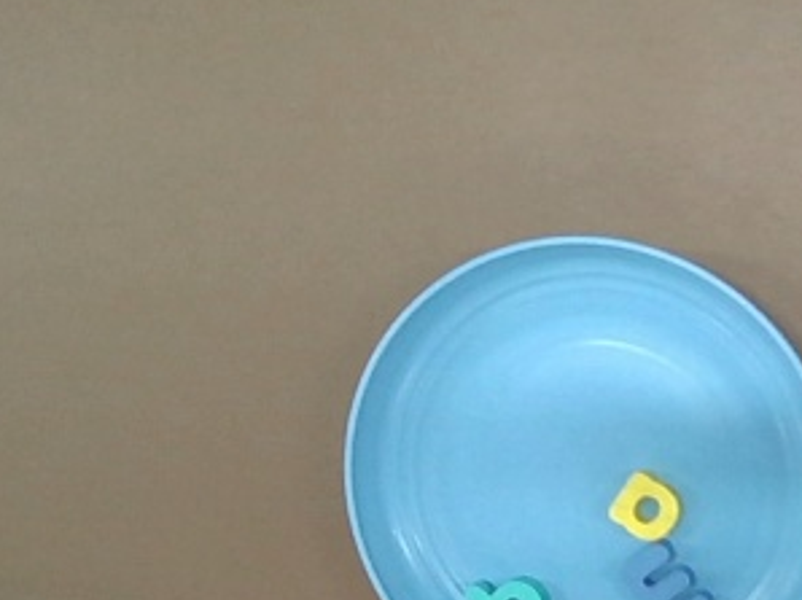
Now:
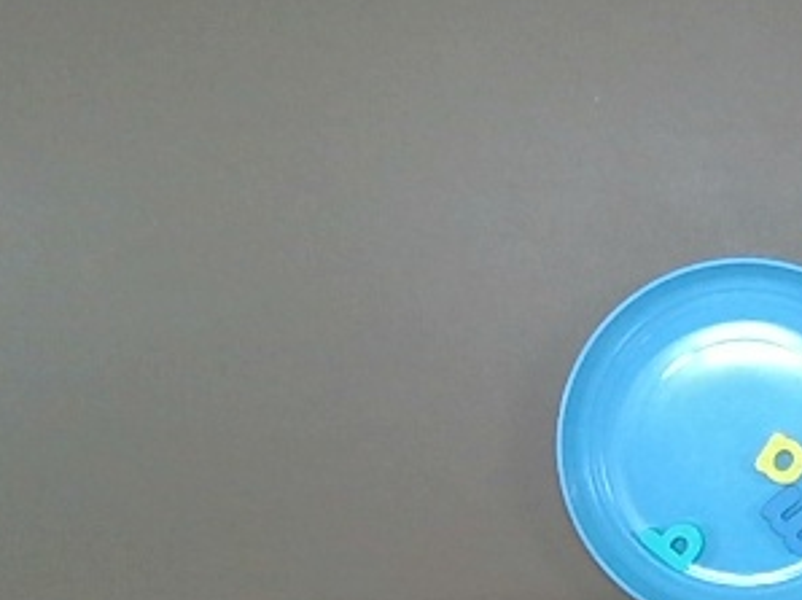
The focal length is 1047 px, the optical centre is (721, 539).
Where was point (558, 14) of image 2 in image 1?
out of view
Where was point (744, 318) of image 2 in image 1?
[592, 314]
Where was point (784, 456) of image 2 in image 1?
[648, 503]
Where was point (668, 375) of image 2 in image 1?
[492, 386]
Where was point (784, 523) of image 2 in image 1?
[649, 589]
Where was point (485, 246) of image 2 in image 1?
[256, 201]
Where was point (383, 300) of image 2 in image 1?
[131, 270]
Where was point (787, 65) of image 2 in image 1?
out of view
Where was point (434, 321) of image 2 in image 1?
[197, 301]
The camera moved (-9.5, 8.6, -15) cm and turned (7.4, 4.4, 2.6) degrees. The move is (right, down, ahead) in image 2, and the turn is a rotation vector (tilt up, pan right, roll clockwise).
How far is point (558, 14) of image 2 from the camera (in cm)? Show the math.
Same point in image 1: out of view, so can't triangulate
Estimated depth ≈ 54.4 cm
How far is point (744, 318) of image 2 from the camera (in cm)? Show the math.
Same point in image 1: (592, 314)
Lens distortion: small
With the camera's turn undone = (592, 314) rotated by (-7.4, -4.4, -2.6) degrees = (506, 458)
Parallax in x = 506 - 744 = -238 px
Pixels from centre = 506 - 721 = -215 px
Depth = (focal length × move right - pixels from centre × move ahead) / parallax = (1047 × (-9.5) - (-215) × (-15)) / (-238) = (-9946.5 - 3225) / (-238) = -13171.5 / (-238) = 55.3 cm
